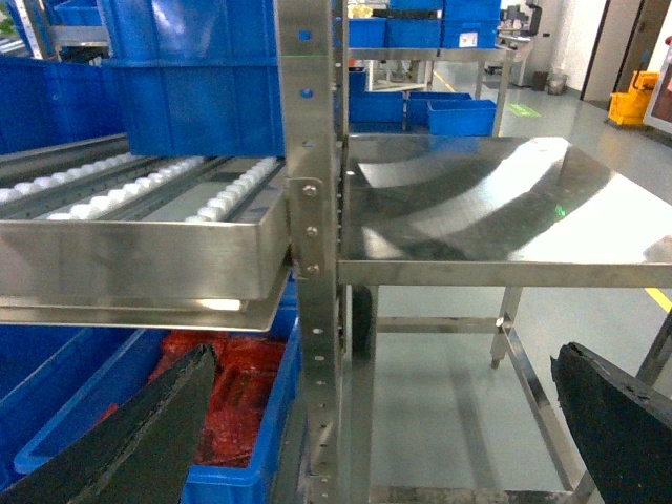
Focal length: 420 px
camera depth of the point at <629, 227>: 63 centimeters
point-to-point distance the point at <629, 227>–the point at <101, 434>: 74 centimeters
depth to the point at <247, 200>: 56 centimeters
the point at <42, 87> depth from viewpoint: 76 centimeters
